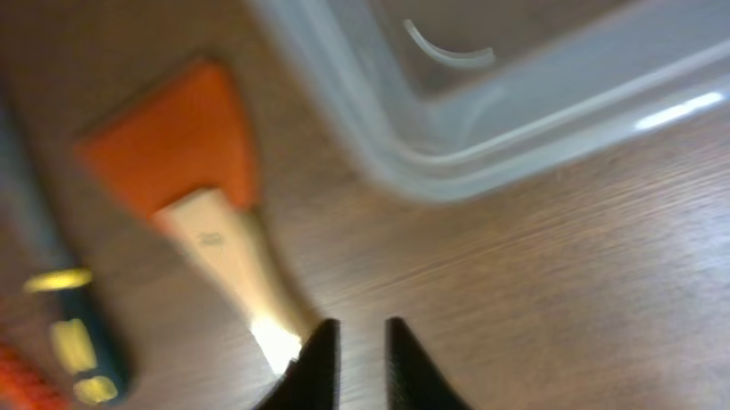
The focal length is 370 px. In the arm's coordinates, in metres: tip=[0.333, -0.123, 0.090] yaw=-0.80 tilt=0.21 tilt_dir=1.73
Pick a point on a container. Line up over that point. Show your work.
Container: pixel (464, 103)
Where the gripper would land: (399, 207)
Error right in the picture ≈ 0.028 m
Error up in the picture ≈ 0.052 m
Picture right, in the arm's axes = (cos(yaw), sin(yaw)) = (cos(-0.80), sin(-0.80)) = (0.697, -0.717)
Picture up, in the arm's axes = (-sin(yaw), cos(yaw)) = (0.717, 0.697)
Move = error right * picture right + error up * picture up = 0.028 * (0.697, -0.717) + 0.052 * (0.717, 0.697) = (0.057, 0.016) m
Target = tip + move = (0.333, -0.123) + (0.057, 0.016) = (0.390, -0.107) m
Distance to move = sqrt(0.057^2 + 0.016^2) = 0.059 m
Already lined up (within 0.02 m)? 0.059 >= 0.02, so no
